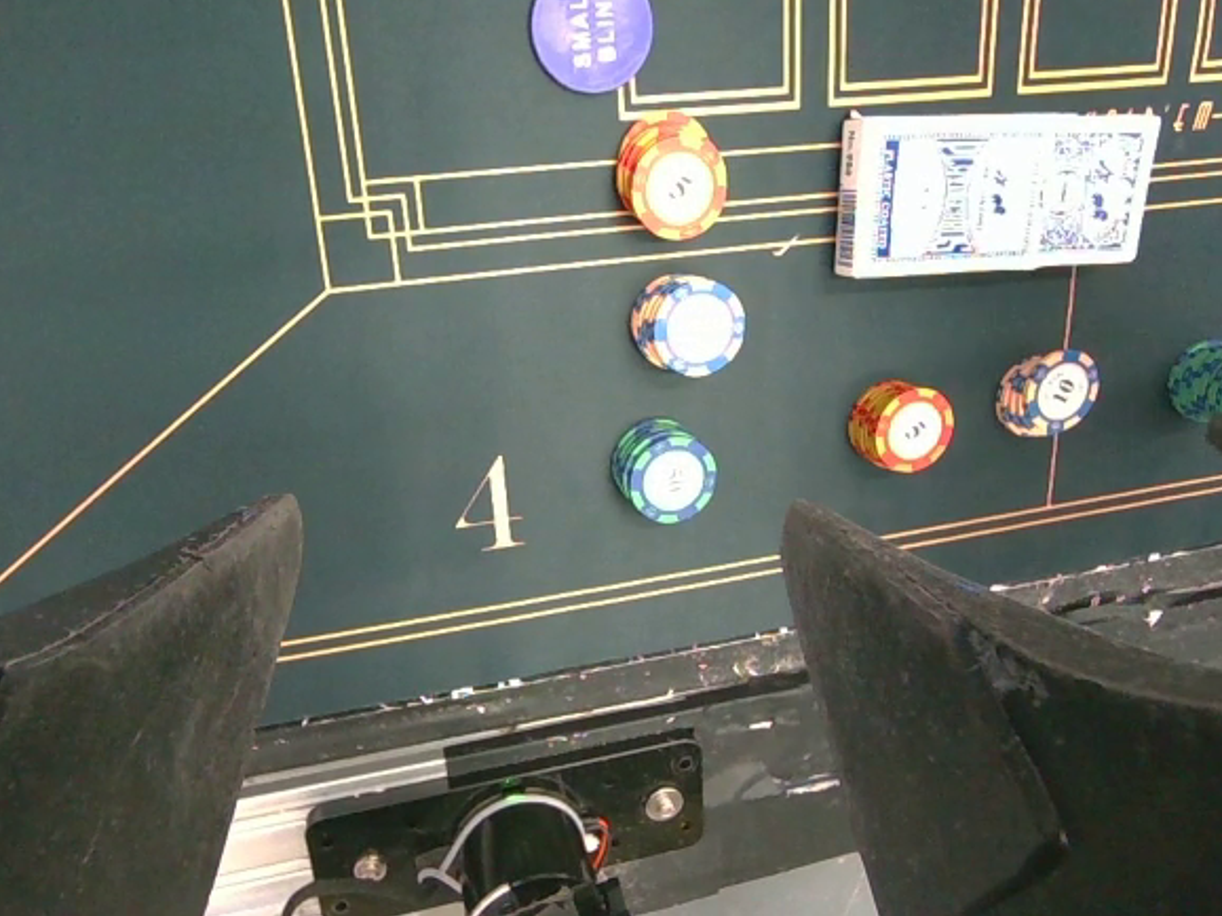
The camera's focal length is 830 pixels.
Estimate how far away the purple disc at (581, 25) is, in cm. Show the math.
Actual size ≈ 4.6 cm
Opposite edges: (532, 25), (651, 25)
Apparent size = 651 − 532 = 119 px
Distance = focal length × actual size / apparent size = 830 × 4.6 / 119 = 32.1 cm
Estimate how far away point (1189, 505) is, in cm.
45.2
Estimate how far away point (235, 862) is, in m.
0.392
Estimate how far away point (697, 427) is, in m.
0.376
